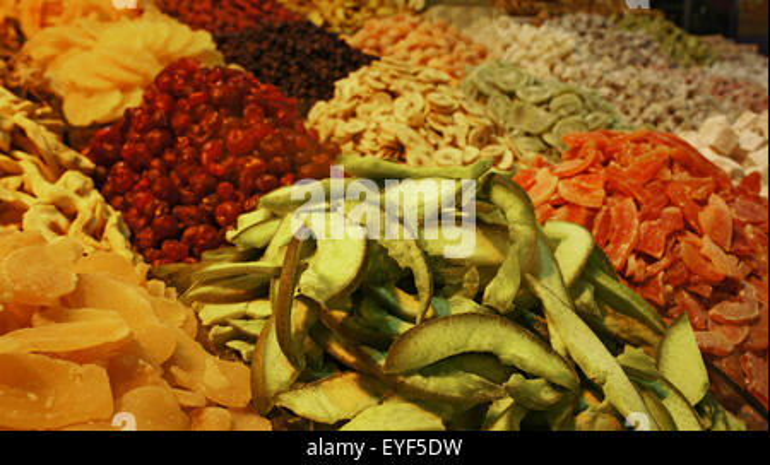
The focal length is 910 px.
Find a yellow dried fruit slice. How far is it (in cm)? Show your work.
Pixel: (154, 409)
Edge pixels: (120, 397), (189, 421)
Apparent size = √((189 − 120)² + (421 − 397)²) = 73 px
True size ≈ 4.6 cm
Depth = focal length × true size / apparent size = 910 × 4.6 / 73 = 57.3 cm
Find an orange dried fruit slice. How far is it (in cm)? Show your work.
Pixel: (127, 310)
Edge pixels: (79, 276), (173, 347)
Apparent size = √((173 − 79)² + (347 − 276)²) = 118 px
True size ≈ 8.4 cm
Depth = focal length × true size / apparent size = 910 × 8.4 / 118 = 64.8 cm
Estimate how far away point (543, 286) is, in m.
0.674
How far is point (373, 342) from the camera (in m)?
0.638
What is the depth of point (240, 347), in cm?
70.2
